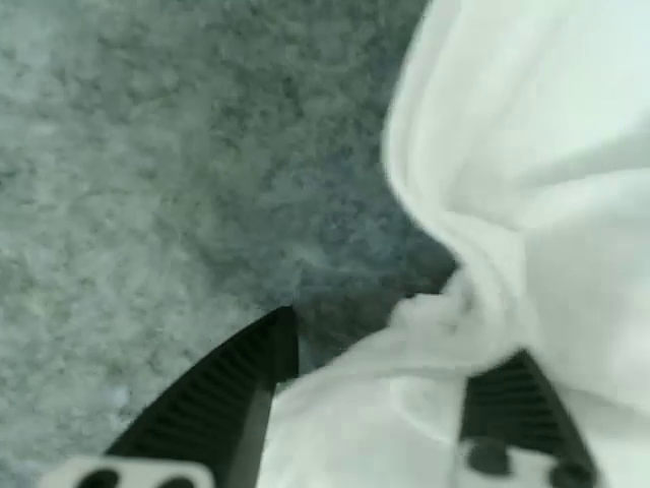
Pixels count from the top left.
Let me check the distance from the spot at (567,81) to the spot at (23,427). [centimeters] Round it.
Estimated: 17cm.
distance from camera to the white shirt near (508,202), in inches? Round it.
I'd estimate 4in.
